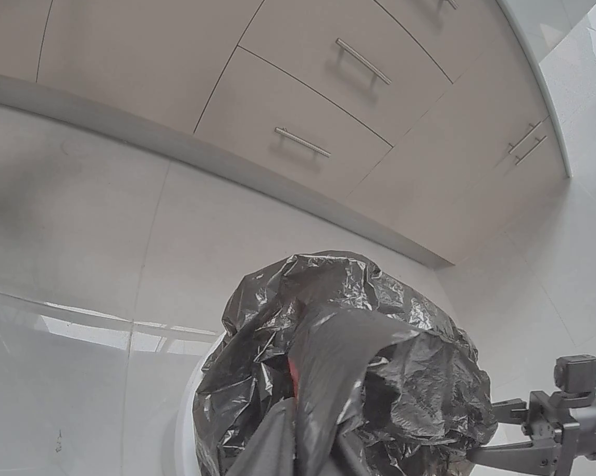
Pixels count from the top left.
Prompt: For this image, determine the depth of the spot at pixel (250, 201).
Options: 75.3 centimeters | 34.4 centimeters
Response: 75.3 centimeters

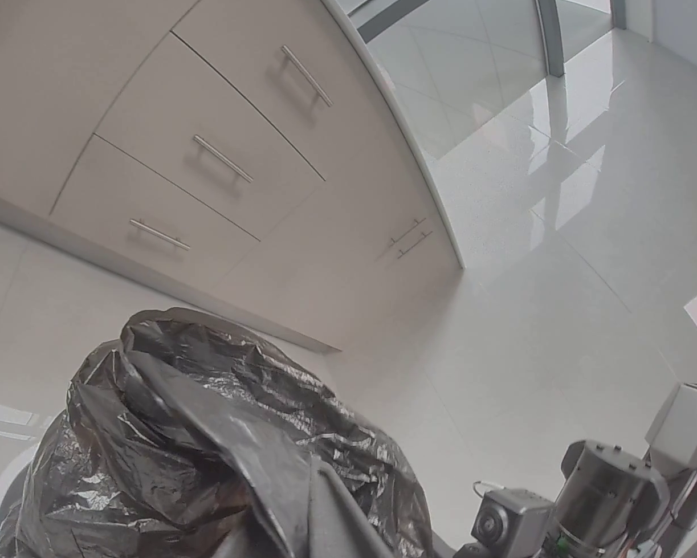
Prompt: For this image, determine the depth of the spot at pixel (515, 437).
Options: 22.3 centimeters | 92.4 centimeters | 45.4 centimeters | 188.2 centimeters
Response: 92.4 centimeters

